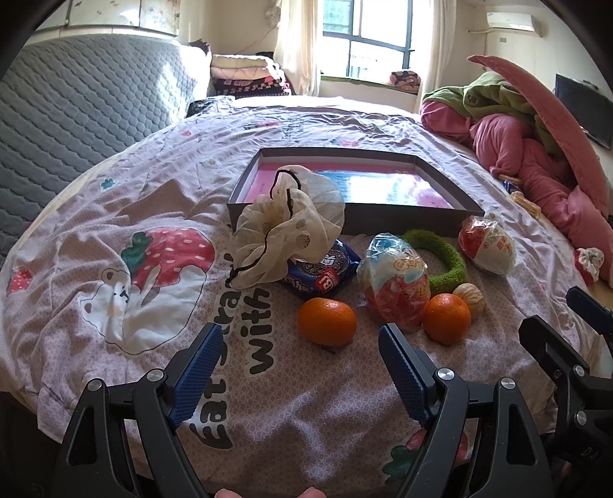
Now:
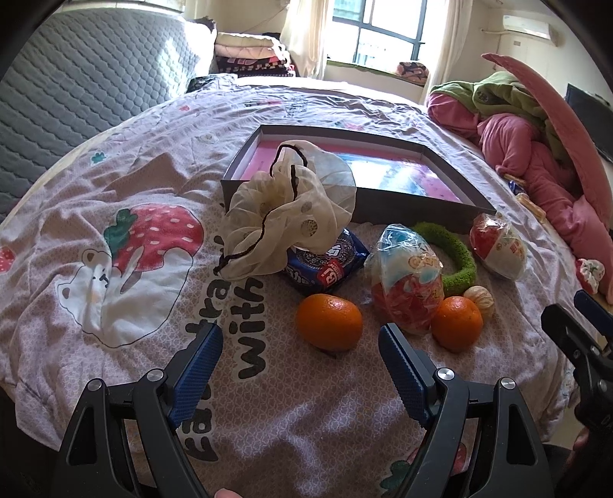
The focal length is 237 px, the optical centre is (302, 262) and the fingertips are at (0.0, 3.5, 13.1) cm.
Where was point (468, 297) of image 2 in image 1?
[456, 294]
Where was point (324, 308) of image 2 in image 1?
[320, 308]
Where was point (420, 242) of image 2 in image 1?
[404, 247]
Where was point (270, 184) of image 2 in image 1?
[270, 206]
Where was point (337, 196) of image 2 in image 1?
[329, 212]
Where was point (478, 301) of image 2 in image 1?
[466, 296]
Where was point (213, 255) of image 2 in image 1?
[224, 271]
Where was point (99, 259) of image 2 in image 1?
[118, 277]
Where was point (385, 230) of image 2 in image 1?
[374, 239]
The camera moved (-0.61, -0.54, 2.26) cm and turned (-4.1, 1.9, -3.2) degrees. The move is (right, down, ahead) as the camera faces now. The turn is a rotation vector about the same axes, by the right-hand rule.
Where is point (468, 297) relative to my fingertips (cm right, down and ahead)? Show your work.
In image 1: (456, 294)
Lens distortion: too large to triangulate
Depth ≈ 14.8 cm
Right of the camera ≈ 12.7 cm
Down from the camera ≈ 2.7 cm
From the fingertips = (right, down, depth) − fingertips = (12.7, 2.7, 14.8) − (0.0, 3.5, 13.1) = (12.7, -0.8, 1.7) cm
Would the fingertips close on that exact spot? no
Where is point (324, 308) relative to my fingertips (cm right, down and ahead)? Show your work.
In image 1: (320, 308)
Lens distortion: small
Without the rotation = (320, 308) rotated by (4.1, -1.9, 3.2) degrees = (310, 291)
Disparity in y = 291 − 308 = -17 px
Pixels from centre = 291 − 262 = 29 px
Depth = (focal length × move down − pixels from centre × move ahead) / disparity = (237 × (-0.54) − 29 × 2.26) / (-17) = (-127.98 − 65.54) / (-17) = -193.52 / (-17) = 11.4 cm
Right of the camera = (x − centre x) × depth / focal length = (324 − 302) × 11.4 / 237 = 1.1 cm
Down from the camera = (y − centre y) × depth / focal length = (308 − 262) × 11.4 / 237 = 2.2 cm
From the fingertips = (right, down, depth) − fingertips = (1.1, 2.2, 11.4) − (0.0, 3.5, 13.1) = (1.1, -1.3, -1.7) cm
Would the fingertips close on that exact spot? maybe
